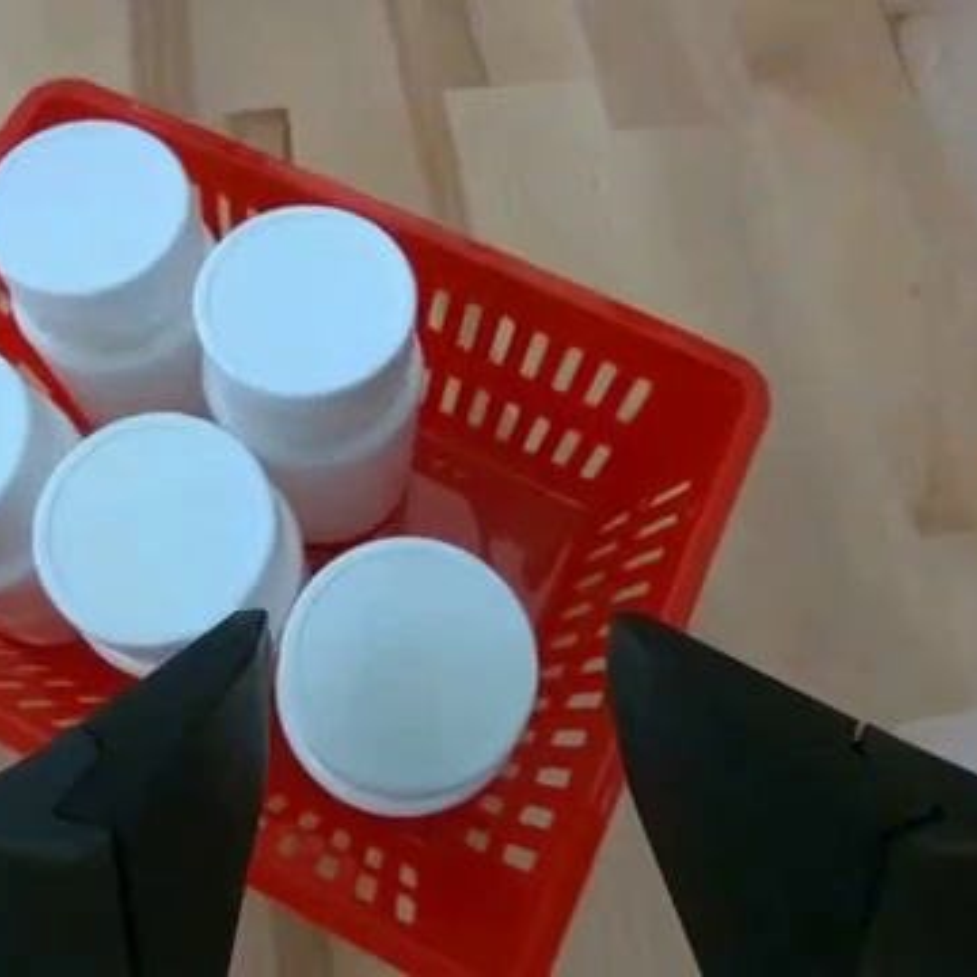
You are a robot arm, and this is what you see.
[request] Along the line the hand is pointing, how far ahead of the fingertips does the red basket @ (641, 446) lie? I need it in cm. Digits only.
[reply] 7.0
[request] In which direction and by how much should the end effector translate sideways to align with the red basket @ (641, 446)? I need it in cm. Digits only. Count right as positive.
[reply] 4.5
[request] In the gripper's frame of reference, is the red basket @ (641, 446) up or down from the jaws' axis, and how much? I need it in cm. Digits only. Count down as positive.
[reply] -0.6
